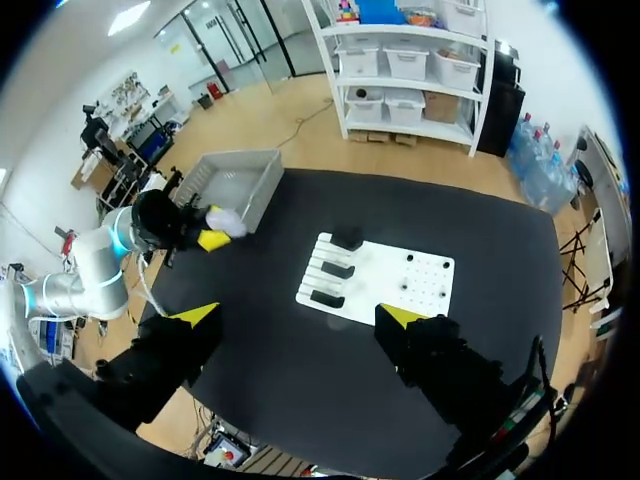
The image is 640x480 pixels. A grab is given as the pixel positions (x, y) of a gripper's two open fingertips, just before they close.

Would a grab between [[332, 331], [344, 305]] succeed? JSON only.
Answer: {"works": false, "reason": "finger_hits_object"}

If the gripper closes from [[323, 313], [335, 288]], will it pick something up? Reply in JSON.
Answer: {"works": true}

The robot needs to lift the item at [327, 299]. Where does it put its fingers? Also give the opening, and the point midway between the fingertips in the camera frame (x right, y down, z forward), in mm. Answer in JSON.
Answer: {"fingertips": [[325, 311], [333, 290]], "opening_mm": 42, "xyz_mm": [41, 126, 378]}

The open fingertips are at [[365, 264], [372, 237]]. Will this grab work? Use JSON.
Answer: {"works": false, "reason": "slips"}

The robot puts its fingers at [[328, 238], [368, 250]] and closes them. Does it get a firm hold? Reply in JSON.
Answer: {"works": true}

